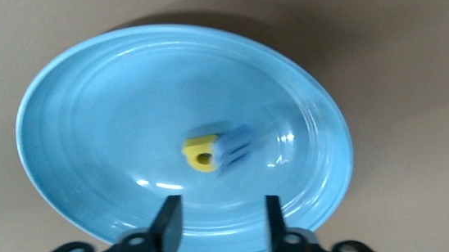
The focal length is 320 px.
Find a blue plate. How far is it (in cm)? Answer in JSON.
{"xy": [125, 131], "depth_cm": 19.9}
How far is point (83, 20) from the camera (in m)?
0.166
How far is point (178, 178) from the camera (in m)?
0.221
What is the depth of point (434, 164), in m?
0.223
